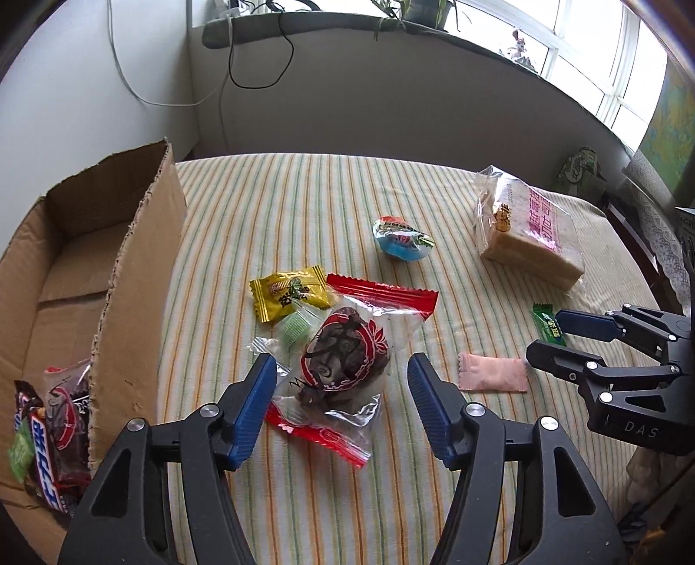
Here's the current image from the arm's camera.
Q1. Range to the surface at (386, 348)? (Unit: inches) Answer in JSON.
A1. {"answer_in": 4.2}

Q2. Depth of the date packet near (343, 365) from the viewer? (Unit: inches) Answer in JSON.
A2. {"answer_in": 4.0}

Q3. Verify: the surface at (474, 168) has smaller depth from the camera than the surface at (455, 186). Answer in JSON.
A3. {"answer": false}

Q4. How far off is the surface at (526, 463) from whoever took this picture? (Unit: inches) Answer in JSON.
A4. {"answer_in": 2.1}

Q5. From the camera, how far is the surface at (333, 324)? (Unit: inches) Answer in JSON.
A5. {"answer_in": 4.3}

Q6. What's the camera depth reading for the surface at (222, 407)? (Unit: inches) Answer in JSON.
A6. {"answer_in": 2.9}

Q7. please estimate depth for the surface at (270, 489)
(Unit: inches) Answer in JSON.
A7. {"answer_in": 3.5}

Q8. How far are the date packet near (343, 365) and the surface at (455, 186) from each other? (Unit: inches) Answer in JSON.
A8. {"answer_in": 8.9}

